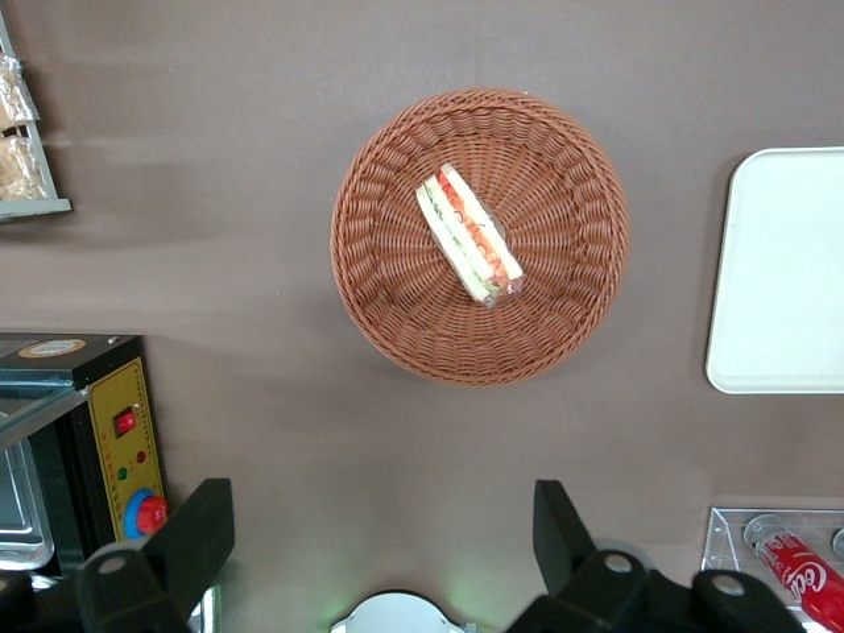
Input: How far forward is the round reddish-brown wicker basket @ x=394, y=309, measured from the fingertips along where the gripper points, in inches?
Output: The round reddish-brown wicker basket @ x=394, y=309: 16.1 in.
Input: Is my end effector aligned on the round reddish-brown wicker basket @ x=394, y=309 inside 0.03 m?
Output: yes
